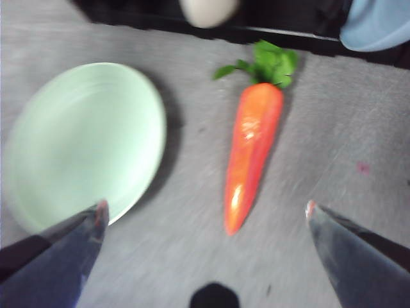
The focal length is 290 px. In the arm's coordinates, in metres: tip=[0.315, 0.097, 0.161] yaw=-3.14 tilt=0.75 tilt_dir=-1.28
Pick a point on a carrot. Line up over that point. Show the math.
Carrot: pixel (252, 154)
Spot straight below the gripper: (248, 233)
Offset right in the picture ≈ 0.009 m
Offset up in the picture ≈ 0.066 m
Picture right, in the arm's axes = (cos(yaw), sin(yaw)) = (cos(-3.14), sin(-3.14)) = (-1.000, -0.002)
Picture up, in the arm's axes = (-sin(yaw), cos(yaw)) = (0.002, -1.000)
Move = offset right × picture right + offset up × picture up = 0.009 × (-1.000, -0.002) + 0.066 × (0.002, -1.000) = (-0.009, -0.066) m
Target = tip + move = (0.315, 0.097) + (-0.009, -0.066) = (0.306, 0.031) m
Length of the move = √((-0.009)² + (-0.066)²) = 0.067 m
Lined up before the move (within 0.02 m)? 0.067 ≥ 0.02, so no
